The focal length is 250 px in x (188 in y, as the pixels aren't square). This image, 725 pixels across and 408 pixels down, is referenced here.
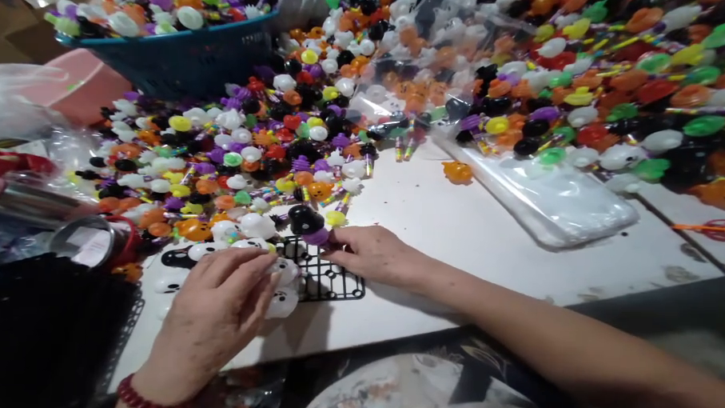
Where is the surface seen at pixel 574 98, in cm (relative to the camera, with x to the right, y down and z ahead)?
(30.1, -19.9, 38.3)

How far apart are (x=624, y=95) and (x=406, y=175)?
1.079 feet

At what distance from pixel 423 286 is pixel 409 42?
1.957 ft

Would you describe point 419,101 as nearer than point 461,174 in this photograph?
No

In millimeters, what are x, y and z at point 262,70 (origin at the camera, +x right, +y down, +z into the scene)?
(-185, -328, 472)

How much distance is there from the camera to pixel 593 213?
333 mm

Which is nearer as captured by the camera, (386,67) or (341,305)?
(341,305)

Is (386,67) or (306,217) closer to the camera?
(306,217)

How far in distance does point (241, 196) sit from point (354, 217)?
0.651ft

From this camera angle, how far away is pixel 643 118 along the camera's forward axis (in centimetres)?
36.0

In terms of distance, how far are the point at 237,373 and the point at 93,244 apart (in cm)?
51.0

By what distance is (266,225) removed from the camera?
1.023 feet

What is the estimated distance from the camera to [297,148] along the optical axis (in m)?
0.447

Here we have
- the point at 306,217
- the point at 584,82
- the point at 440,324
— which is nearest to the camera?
the point at 306,217

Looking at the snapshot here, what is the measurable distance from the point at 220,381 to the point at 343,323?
59.0cm

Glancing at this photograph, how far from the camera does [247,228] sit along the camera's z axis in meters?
0.295

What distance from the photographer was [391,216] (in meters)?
0.394

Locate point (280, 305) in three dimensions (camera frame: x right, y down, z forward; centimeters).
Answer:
(-8.3, 13.5, 24.5)

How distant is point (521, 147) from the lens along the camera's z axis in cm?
37.8

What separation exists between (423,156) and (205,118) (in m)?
0.390

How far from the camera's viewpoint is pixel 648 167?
347 mm

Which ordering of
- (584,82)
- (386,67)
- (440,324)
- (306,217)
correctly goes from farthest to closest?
1. (386,67)
2. (584,82)
3. (440,324)
4. (306,217)

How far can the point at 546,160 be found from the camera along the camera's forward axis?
373mm
